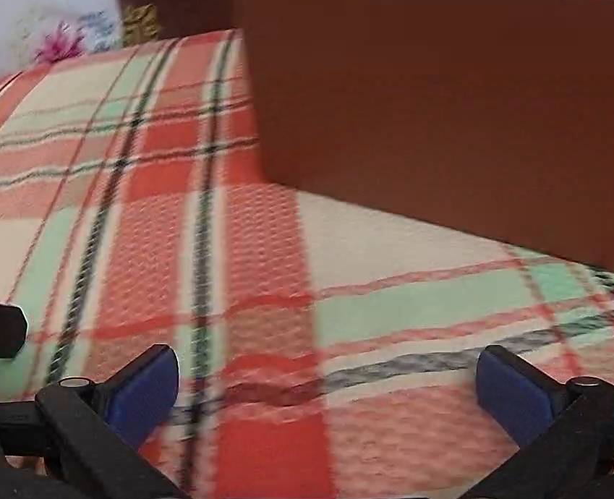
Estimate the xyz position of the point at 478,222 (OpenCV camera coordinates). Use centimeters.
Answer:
(6.4, -1.0, 19.5)

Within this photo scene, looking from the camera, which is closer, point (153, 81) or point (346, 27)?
point (346, 27)

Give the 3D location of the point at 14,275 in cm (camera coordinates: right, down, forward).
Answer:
(-12.1, 1.2, 19.9)

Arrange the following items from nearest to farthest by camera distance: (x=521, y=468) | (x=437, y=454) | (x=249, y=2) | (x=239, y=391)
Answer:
(x=521, y=468), (x=437, y=454), (x=239, y=391), (x=249, y=2)

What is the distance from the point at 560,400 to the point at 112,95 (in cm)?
33.4

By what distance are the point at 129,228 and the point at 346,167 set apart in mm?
94

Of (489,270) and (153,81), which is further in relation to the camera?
(153,81)

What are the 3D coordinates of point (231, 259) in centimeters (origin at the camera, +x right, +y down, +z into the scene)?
(-2.8, 0.4, 20.0)

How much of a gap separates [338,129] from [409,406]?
107 mm

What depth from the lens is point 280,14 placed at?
17.8 centimetres

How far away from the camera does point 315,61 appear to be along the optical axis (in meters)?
0.185

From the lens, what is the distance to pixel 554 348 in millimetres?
151

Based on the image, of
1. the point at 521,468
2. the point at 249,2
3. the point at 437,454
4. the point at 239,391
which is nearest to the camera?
the point at 521,468

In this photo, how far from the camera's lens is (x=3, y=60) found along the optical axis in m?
0.429

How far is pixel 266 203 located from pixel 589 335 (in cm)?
13.8

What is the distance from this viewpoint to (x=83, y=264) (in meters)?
0.203

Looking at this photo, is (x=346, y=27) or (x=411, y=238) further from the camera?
(x=411, y=238)

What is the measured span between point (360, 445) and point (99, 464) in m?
0.083

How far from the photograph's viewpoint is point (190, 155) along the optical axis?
266mm

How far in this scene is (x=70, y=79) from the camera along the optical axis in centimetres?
37.3

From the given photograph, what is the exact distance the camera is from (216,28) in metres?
0.444

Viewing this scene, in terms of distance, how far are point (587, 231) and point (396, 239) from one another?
0.072 meters

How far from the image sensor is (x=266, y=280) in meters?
0.189
